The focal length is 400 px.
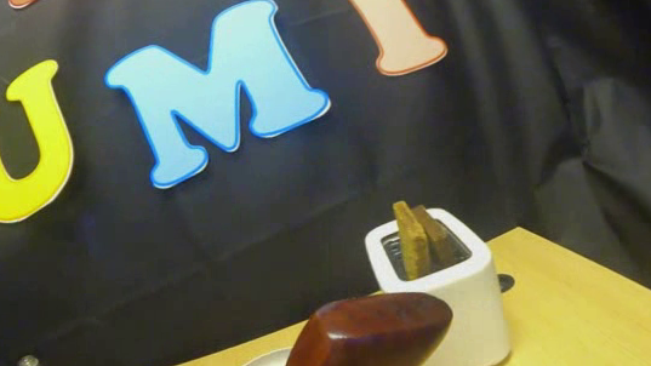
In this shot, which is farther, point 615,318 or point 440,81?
point 440,81

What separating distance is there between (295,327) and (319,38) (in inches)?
24.48

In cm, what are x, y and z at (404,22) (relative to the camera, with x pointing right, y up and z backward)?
(15.8, 37.3, -71.6)

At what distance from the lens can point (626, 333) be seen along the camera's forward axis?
31.5 cm

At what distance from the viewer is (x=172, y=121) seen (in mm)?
675

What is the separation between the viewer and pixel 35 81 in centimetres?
60.6

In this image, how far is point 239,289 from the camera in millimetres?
706

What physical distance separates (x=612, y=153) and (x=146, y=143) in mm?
912

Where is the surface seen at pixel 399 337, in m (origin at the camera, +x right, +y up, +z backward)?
(0.016, -0.036, -0.074)

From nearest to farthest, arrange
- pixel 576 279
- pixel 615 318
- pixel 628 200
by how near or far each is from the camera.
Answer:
pixel 615 318, pixel 576 279, pixel 628 200

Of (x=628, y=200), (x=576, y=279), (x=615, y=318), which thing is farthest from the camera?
(x=628, y=200)

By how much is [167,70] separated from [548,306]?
2.513 feet

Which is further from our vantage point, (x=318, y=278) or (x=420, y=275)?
(x=318, y=278)

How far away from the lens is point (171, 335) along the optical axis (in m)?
0.689

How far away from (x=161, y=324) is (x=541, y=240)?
0.757 metres

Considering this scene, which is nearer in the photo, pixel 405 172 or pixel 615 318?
pixel 615 318

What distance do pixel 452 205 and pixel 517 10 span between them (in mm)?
518

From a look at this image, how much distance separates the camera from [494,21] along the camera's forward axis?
70.9cm

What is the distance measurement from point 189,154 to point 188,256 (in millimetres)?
216

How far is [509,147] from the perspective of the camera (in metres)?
0.735

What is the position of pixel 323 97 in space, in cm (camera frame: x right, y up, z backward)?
(-0.4, 18.0, -70.7)

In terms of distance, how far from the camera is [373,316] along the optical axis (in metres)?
0.077

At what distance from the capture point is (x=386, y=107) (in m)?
0.721
